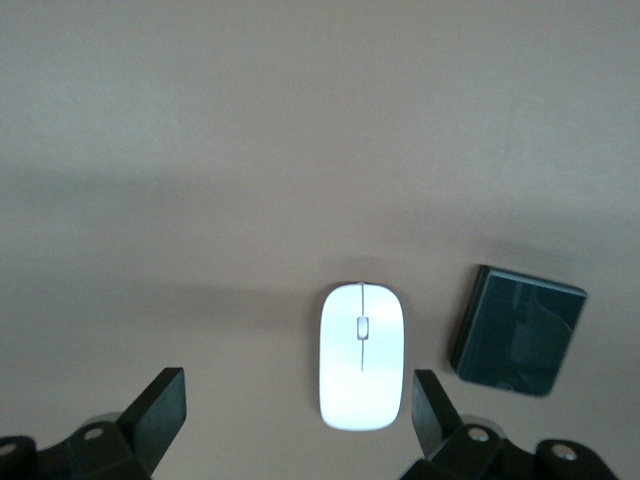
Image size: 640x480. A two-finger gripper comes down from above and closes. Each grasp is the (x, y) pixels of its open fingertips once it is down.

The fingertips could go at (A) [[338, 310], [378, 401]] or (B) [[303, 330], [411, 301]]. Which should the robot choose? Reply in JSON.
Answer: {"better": "B", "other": "too_narrow"}

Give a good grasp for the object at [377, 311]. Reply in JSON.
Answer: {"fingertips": [[305, 356], [412, 357]]}

